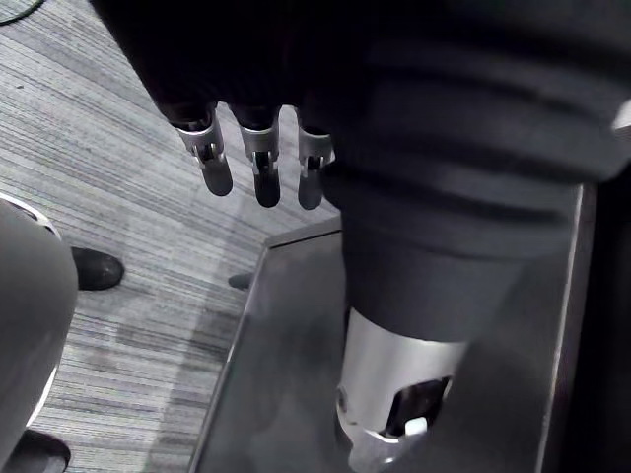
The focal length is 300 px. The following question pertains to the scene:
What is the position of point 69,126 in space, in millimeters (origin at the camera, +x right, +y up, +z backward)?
(-416, 196, -486)

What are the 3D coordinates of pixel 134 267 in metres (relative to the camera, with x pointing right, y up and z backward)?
(-0.331, -0.038, -0.523)

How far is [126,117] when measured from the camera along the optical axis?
52.5cm

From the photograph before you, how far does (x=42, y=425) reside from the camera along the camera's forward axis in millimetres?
450

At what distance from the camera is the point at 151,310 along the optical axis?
532 mm

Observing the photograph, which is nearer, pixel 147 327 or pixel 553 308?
pixel 553 308

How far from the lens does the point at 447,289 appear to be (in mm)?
59

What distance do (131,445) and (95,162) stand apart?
487 millimetres

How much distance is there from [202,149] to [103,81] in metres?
0.554

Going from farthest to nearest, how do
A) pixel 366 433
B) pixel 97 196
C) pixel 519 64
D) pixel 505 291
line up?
1. pixel 97 196
2. pixel 366 433
3. pixel 505 291
4. pixel 519 64

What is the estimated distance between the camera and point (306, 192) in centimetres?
17.1

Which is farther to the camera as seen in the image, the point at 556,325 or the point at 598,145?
the point at 556,325

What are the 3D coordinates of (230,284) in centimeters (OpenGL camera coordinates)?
(-18.9, -7.8, -60.2)

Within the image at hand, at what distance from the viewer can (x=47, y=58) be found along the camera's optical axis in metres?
0.474

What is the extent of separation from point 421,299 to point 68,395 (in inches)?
24.76

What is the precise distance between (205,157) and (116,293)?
1.602 feet

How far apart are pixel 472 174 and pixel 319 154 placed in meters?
0.102

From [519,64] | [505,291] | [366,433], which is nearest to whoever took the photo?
[519,64]

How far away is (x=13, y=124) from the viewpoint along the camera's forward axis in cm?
45.0

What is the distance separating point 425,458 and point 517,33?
155 mm

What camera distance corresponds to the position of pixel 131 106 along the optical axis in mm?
529

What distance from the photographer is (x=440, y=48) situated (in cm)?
3.9

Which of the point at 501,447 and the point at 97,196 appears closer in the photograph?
the point at 501,447
